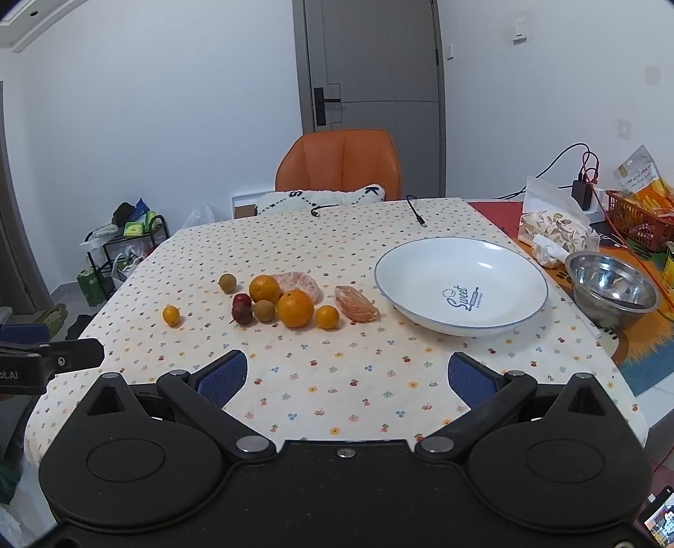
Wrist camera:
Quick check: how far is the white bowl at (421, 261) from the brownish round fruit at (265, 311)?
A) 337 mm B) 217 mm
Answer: B)
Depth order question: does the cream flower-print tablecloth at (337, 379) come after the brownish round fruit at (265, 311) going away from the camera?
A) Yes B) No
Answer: B)
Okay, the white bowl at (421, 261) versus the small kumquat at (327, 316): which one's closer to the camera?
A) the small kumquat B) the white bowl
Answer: A)
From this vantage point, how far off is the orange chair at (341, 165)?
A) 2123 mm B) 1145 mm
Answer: B)
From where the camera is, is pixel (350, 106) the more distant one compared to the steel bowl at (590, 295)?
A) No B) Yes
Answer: B)
